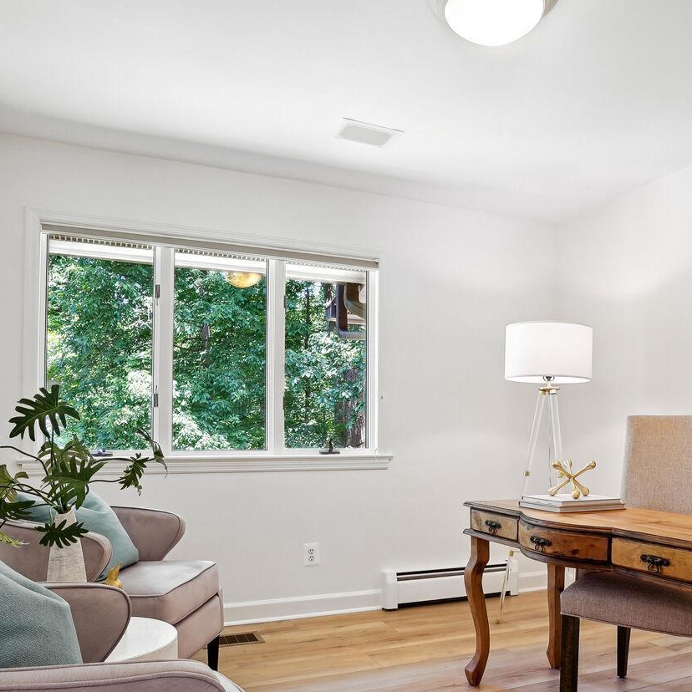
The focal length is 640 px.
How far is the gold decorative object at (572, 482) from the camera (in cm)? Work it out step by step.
Edges: (551, 464), (596, 464)
Physical span ~ 18.0 cm
Apparent span = 596 - 551 = 45 px
Depth = focal length * physical span / apparent span = 640 * 18.0 / 45 = 256.0 cm
